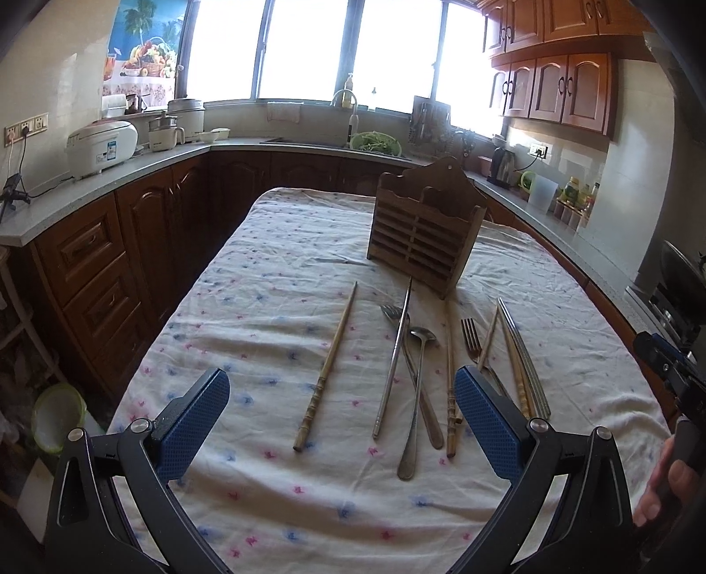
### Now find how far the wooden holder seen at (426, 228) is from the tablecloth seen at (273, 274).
around 0.212 m

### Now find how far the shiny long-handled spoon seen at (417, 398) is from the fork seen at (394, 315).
around 0.112 m

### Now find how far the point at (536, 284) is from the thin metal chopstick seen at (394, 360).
around 0.415 m

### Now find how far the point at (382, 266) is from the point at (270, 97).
around 1.955 m

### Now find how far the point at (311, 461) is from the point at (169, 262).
around 1.203 m

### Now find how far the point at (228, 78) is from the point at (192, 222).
around 1.330 m

